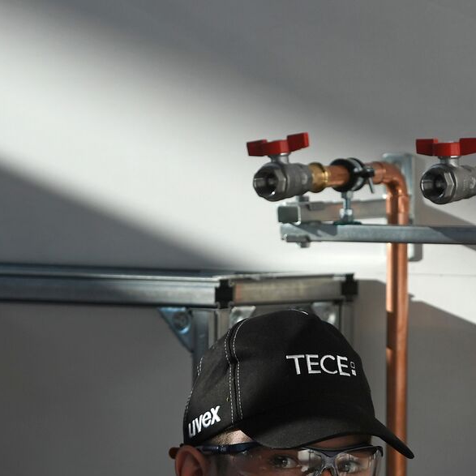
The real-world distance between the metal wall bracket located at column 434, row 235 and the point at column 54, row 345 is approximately 0.63 metres.
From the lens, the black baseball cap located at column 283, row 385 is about 2.02 metres away.
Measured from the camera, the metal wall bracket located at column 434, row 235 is 2.81 metres away.
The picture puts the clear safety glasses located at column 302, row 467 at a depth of 2.04 metres.
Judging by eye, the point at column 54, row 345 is 2.99 metres from the camera.
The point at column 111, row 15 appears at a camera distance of 3.05 metres.
